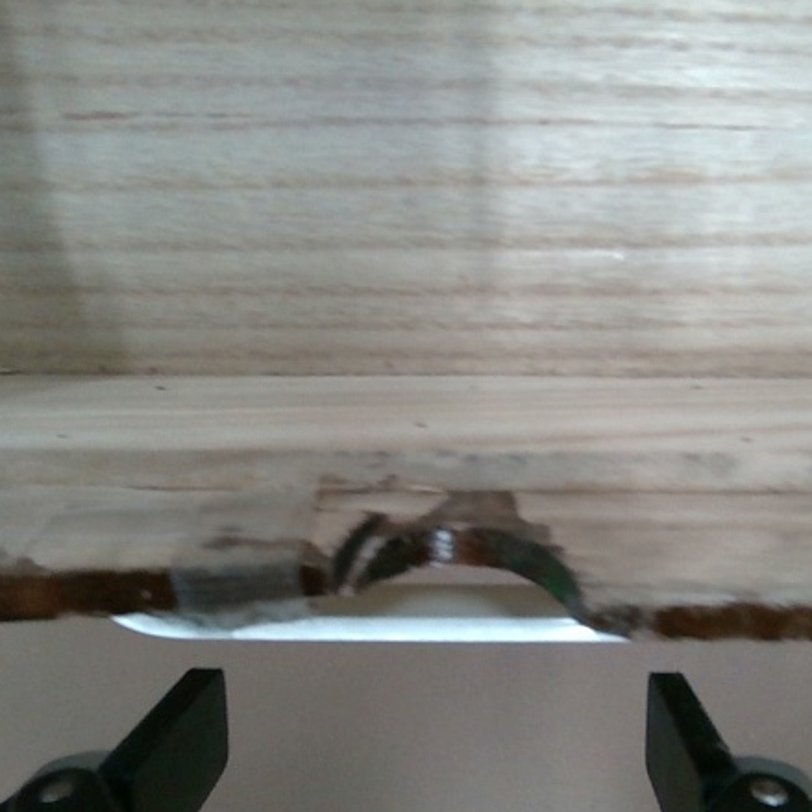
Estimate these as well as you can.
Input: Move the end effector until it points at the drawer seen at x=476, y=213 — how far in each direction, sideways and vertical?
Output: 0.009 meters right, then 0.112 meters up
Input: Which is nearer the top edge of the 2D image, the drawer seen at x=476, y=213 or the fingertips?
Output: the drawer seen at x=476, y=213
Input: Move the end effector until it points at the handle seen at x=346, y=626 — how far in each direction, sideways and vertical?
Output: 0.015 meters left, then 0.030 meters up
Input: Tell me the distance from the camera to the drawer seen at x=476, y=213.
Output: 0.153 meters
